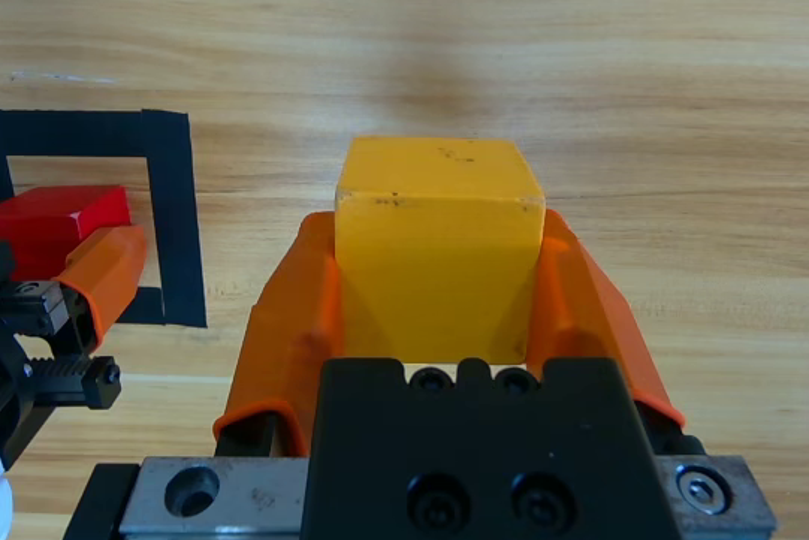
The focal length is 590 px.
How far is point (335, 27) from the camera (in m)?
0.232
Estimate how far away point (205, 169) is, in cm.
25.2
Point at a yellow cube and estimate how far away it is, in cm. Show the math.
Position in the image: (438, 214)
Edge pixels: (335, 247), (536, 252)
Span in the image = √((536 - 335)² + (252 - 247)²) = 201 px
True span ≈ 4.0 cm
Distance from the camera = focal length × true span / span in the image = 590 × 4.0 / 201 = 11.7 cm
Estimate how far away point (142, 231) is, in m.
0.253
